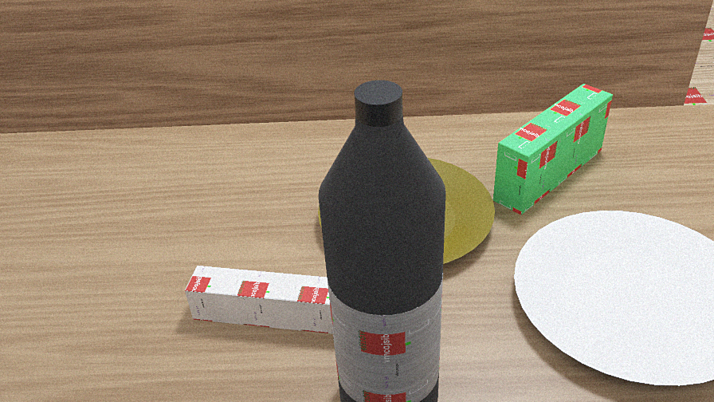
The bottle at (384, 255) and the spot at pixel (678, 307) are 379 millimetres apart.
Of the pair the bottle at (384, 255) and the plate at (623, 294), the one farther out is the plate.
Checking the spot at pixel (269, 33) against the spot at pixel (674, 216), the farther from the camera turns out to be the spot at pixel (269, 33).
The box at (551, 147) has a depth from the camera of 788 millimetres.
